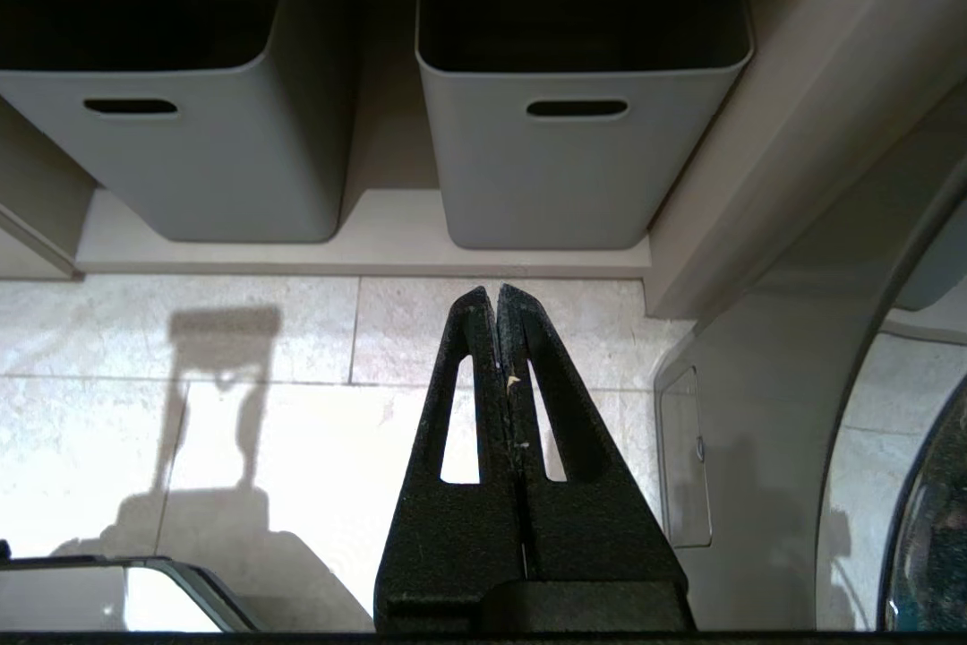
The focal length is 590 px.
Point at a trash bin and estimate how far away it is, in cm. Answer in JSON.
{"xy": [577, 88], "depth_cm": 43.4}
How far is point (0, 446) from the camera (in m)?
0.674
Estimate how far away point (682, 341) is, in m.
0.631
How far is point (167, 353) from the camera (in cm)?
70.8
